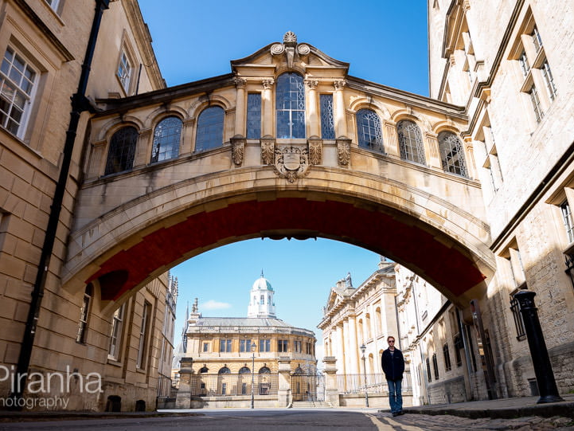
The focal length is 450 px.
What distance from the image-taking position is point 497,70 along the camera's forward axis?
10830 millimetres

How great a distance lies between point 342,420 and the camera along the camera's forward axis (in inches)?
257

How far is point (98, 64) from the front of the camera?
45.8 feet

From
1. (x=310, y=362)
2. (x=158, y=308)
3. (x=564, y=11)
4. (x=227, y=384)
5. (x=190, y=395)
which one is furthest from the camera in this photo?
(x=310, y=362)

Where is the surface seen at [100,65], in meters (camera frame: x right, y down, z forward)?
(-5.78, -4.65, 14.14)

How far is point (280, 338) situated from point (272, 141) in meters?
62.8

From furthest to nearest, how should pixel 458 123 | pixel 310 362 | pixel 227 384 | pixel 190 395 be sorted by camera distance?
pixel 310 362, pixel 227 384, pixel 190 395, pixel 458 123

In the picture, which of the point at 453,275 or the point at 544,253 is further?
the point at 453,275

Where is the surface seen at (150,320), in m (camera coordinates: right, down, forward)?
(-5.43, 4.17, 18.03)

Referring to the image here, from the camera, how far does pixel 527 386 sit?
30.6 ft

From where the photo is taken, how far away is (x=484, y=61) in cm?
1184

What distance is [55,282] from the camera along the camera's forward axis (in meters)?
11.2

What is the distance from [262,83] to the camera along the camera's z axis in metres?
13.9

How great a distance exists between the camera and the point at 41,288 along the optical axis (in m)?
10.4

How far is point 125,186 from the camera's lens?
12654 mm

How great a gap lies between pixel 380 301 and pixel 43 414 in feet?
128

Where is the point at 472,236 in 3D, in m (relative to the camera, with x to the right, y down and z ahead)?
(4.91, 0.55, 11.83)

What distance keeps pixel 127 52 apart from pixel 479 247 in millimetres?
14096

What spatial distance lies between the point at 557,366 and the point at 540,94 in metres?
5.11

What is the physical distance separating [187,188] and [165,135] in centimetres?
229

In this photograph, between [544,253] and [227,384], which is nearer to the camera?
[544,253]

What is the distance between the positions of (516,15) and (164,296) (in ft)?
54.2

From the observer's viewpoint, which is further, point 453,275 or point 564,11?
point 453,275
